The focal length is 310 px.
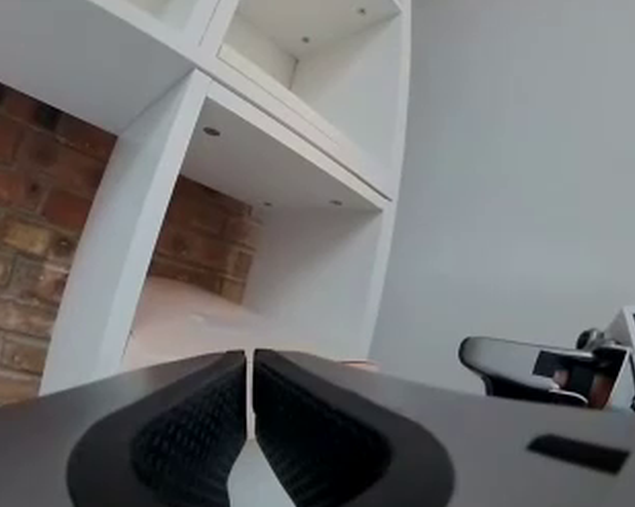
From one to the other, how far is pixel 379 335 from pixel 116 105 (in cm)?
66.6

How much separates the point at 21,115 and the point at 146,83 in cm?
27.6

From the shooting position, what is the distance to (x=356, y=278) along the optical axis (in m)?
0.376

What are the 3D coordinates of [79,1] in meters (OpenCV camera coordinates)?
(-0.136, -0.149, 0.111)

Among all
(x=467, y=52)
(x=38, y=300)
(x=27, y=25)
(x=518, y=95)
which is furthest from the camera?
(x=467, y=52)

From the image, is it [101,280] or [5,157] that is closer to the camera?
[101,280]

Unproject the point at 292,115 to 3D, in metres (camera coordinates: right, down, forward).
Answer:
(-0.018, -0.115, 0.244)

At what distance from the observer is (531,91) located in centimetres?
60.8

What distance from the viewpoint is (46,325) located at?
0.339 m

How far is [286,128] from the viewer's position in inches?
9.53

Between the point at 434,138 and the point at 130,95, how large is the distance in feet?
2.304

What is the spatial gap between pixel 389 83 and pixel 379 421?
443mm

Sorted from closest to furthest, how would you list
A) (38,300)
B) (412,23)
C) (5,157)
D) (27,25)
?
(27,25) → (5,157) → (38,300) → (412,23)

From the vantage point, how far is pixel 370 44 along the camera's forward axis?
0.438 metres

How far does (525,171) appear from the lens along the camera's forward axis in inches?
23.66

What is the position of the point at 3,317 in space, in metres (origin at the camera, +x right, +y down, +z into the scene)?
(-0.414, 0.108, 0.291)

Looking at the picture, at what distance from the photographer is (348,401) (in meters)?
0.077

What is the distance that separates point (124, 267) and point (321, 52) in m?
0.539

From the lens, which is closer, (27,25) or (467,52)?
(27,25)

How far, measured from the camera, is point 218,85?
19.0 centimetres

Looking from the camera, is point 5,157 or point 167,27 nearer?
point 167,27

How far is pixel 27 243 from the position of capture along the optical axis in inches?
12.20

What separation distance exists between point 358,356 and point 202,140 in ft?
0.937
